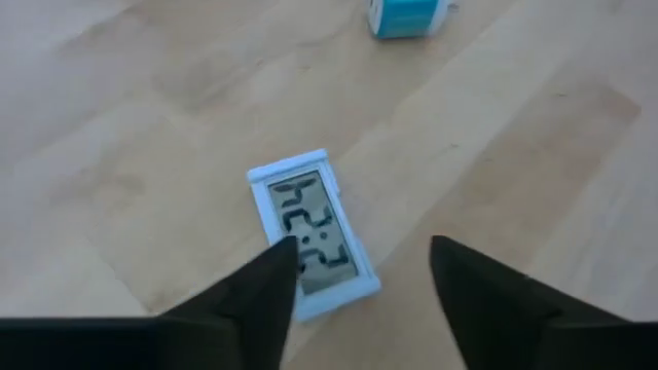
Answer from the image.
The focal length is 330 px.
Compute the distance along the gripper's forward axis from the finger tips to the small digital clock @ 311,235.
20 mm
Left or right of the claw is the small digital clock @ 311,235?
left
